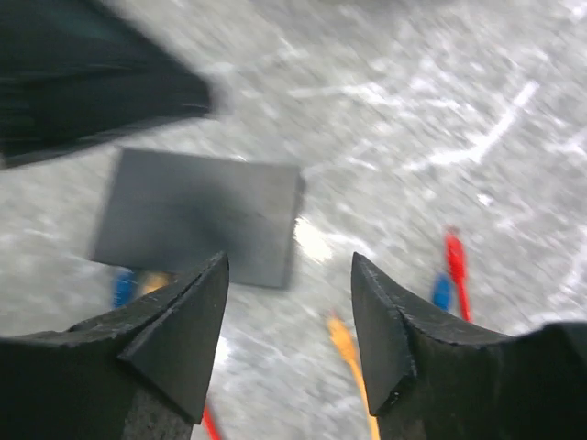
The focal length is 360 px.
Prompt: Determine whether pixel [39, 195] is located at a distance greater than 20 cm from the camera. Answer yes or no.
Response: Yes.

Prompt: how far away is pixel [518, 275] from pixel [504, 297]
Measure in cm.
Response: About 2.2 cm.

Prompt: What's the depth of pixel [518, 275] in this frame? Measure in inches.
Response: Somewhere near 11.5 in.

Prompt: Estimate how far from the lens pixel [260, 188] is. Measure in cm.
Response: 29.2 cm.

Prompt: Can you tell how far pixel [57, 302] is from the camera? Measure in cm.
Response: The camera is 30.3 cm from pixel [57, 302].

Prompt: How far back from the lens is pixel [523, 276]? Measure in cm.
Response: It's about 29.2 cm away.

